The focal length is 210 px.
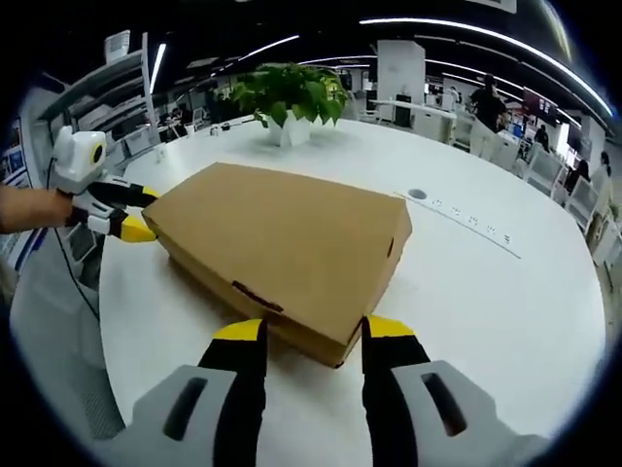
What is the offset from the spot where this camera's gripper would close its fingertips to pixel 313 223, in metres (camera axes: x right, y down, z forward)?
(-0.010, -0.061, 0.032)

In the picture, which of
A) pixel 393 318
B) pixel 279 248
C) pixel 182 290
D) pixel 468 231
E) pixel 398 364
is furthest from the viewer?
pixel 468 231

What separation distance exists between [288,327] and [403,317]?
0.451ft

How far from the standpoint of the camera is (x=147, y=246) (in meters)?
0.290

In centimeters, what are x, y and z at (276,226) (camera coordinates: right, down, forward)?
(-2.8, -0.3, 16.1)

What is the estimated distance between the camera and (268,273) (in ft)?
0.409

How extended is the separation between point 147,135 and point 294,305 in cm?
239.1

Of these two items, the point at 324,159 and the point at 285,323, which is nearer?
the point at 285,323

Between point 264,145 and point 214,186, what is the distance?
0.510 metres

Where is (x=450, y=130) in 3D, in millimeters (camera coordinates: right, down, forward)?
(2089, -1498, 2311)

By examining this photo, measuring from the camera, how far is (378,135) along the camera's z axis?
28.96 inches

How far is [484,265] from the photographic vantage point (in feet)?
0.724

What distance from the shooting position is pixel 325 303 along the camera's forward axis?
0.106 meters

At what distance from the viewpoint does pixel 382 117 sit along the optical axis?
402.8 cm

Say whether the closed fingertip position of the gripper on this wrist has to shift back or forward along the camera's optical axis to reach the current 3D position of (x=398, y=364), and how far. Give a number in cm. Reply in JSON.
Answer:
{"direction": "back", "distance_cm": 6.7}

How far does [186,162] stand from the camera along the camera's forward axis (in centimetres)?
65.0

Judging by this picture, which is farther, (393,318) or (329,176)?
(329,176)

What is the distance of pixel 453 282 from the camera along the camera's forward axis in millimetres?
209

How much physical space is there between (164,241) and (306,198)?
0.563 feet

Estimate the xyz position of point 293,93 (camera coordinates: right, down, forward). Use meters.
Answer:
(-0.052, -0.386, 0.488)

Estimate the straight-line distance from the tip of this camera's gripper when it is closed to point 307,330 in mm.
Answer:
32

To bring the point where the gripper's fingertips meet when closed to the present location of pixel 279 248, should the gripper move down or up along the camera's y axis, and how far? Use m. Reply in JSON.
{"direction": "up", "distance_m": 0.042}

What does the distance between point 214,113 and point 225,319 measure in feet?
19.194

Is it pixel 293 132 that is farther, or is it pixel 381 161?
pixel 293 132

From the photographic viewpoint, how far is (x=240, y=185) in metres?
0.223

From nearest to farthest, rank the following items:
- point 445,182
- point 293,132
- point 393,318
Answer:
point 393,318 → point 445,182 → point 293,132

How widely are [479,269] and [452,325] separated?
0.112 m
